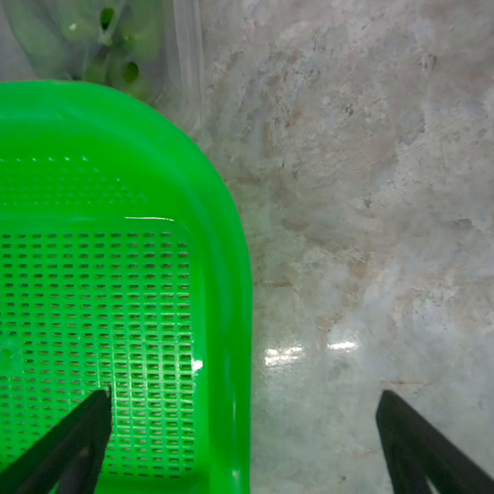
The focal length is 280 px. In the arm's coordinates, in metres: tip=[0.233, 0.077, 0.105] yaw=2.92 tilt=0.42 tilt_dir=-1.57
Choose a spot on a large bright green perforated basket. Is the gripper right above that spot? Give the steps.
Large bright green perforated basket: pixel (61, 278)
Spot straight below the gripper: (266, 319)
Offset right in the picture ≈ -0.148 m
Offset up in the picture ≈ 0.023 m
Picture right, in the arm's axes = (cos(yaw), sin(yaw)) = (cos(2.92), sin(2.92)) = (-0.976, 0.220)
Picture up, in the arm's axes = (-sin(yaw), cos(yaw)) = (-0.220, -0.976)
Move = offset right × picture right + offset up × picture up = -0.148 × (-0.976, 0.220) + 0.023 × (-0.220, -0.976) = (0.139, -0.055) m
New position = tip + move = (0.233, 0.077) + (0.139, -0.055) = (0.372, 0.022) m
Length of the move = √(0.139² + (-0.055)²) = 0.149 m
Lined up (within 0.02 m)? 0.149 ≥ 0.02, so no
